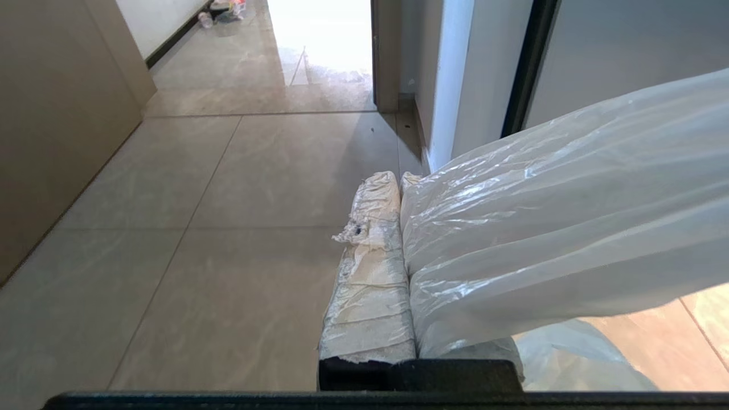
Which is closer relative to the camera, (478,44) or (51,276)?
(478,44)

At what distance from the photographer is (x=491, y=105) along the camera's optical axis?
710 millimetres

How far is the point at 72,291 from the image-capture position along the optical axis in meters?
0.894

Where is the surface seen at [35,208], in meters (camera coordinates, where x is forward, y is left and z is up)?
(0.996, 0.898, -0.005)

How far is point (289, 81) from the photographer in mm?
1673

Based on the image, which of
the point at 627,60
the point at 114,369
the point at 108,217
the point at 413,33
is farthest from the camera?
the point at 413,33

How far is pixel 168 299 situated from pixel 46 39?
0.850m

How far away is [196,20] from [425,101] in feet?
6.366

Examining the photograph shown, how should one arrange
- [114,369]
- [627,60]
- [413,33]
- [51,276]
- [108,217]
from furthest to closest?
[413,33], [108,217], [51,276], [114,369], [627,60]

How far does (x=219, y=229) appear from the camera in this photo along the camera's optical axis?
1.023 meters

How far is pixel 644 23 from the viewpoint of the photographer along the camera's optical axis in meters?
0.595

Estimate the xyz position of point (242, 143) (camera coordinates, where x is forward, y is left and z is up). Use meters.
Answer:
(1.325, 0.440, 0.228)

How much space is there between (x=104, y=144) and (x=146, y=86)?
432 mm

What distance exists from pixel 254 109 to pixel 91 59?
0.546 metres

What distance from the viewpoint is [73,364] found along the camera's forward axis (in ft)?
2.503

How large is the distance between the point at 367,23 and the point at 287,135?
1.218 metres

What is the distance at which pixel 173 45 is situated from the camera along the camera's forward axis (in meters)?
2.061

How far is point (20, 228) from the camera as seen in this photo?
3.145ft

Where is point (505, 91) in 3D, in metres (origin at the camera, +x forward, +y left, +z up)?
(0.689, -0.263, 0.216)

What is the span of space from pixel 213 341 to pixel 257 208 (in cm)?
40.7

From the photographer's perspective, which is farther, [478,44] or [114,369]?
[114,369]

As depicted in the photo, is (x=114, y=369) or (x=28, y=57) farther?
(x=28, y=57)

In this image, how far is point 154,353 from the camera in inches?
30.38
